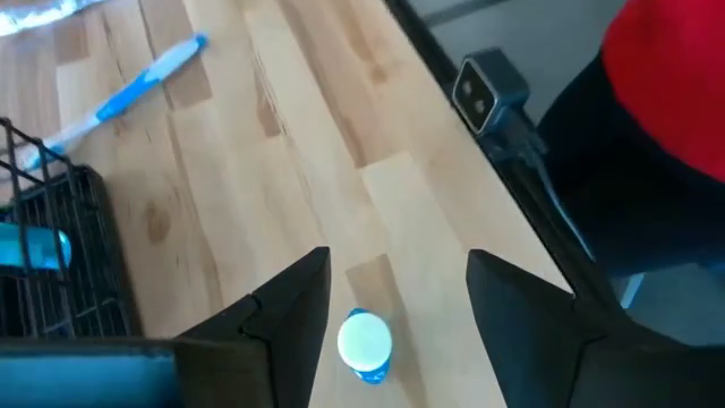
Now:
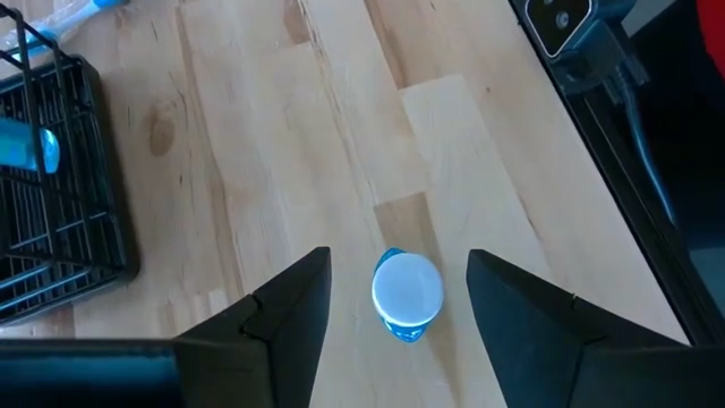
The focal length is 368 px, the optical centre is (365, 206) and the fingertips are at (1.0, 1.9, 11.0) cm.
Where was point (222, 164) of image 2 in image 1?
[213, 245]
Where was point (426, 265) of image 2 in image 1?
[379, 323]
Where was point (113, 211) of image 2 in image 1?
[120, 296]
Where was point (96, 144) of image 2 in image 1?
[102, 238]
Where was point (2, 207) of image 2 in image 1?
[28, 302]
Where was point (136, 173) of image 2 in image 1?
[138, 261]
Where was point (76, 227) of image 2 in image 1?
[92, 312]
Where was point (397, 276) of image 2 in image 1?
[358, 332]
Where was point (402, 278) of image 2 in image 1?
[361, 333]
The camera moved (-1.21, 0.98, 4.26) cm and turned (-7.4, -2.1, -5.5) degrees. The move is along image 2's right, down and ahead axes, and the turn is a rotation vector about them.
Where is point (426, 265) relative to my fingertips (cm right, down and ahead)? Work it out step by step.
Same point in image 1: (379, 323)
Lens distortion: small
With the camera's turn undone = (379, 323) rotated by (7.4, 2.1, 5.5) degrees = (383, 274)
Shift in x = 383 − 426 = -43 px
Pixels from centre = 383 − 365 = 18 px
Depth = (focal length × move right − pixels from centre × move ahead) / shift = (368 × (-1.21) − 18 × 4.26) / (-43) = (-445.28 − 76.68) / (-43) = -521.96 / (-43) = 12.1 cm
Right of the camera = (x − centre x) × depth / focal length = (426 − 365) × 12.1 / 368 = 2.0 cm
Down from the camera = (y − centre y) × depth / focal length = (265 − 206) × 12.1 / 368 = 1.9 cm
Offset = (right, down, depth) − fingertips = (2.0, 1.9, 12.1) − (1.0, 1.9, 11.0) = (1.0, 0.0, 1.1) cm
Would the fingertips close on that exact spot? maybe
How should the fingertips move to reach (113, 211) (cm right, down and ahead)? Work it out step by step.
Same point in image 1: (120, 296)
Lens distortion: small
With the camera's turn undone = (120, 296) rotated by (7.4, 2.1, 5.5) degrees = (138, 223)
Shift in x = 138 − 113 = 25 px
Pixels from centre = 138 − 365 = -227 px
Depth = (focal length × move right − pixels from centre × move ahead) / shift = (368 × (-1.21) − (-227) × 4.26) / 25 = (-445.28 − (-967.02)) / 25 = 521.74 / 25 = 20.9 cm
Right of the camera = (x − centre x) × depth / focal length = (113 − 365) × 20.9 / 368 = -14.3 cm
Down from the camera = (y − centre y) × depth / focal length = (211 − 206) × 20.9 / 368 = 0.3 cm
Offset = (right, down, depth) − fingertips = (-14.3, 0.3, 20.9) − (1.0, 1.9, 11.0) = (-15.3, -1.6, 9.9) cm
Would the fingertips close on that exact spot? no
